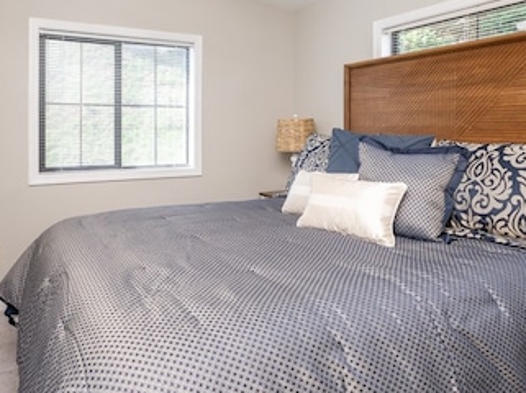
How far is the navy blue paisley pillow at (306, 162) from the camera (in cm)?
280.3
